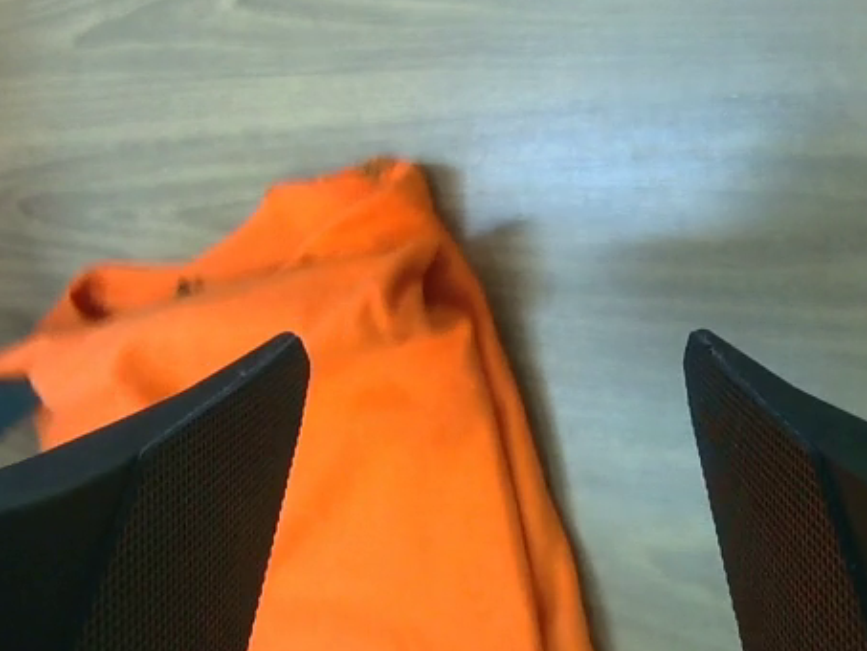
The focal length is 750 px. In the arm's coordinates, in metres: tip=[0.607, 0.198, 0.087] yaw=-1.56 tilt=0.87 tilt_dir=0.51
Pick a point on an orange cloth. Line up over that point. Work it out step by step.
Orange cloth: pixel (422, 579)
Where the gripper would land: (618, 290)
Error right in the picture ≈ -0.063 m
Error up in the picture ≈ -0.098 m
Picture right, in the arm's axes = (cos(yaw), sin(yaw)) = (cos(-1.56), sin(-1.56)) = (0.011, -1.000)
Picture up, in the arm's axes = (-sin(yaw), cos(yaw)) = (1.000, 0.011)
Move = error right × picture right + error up × picture up = -0.063 × (0.011, -1.000) + (-0.098) × (1.000, 0.011) = (-0.099, 0.062) m
Goal = tip + move = (0.607, 0.198) + (-0.099, 0.062) = (0.508, 0.260) m
Distance to move = √((-0.099)² + 0.062²) = 0.117 m
Lined up before moving (within 0.02 m)? 0.117 ≥ 0.02, so no
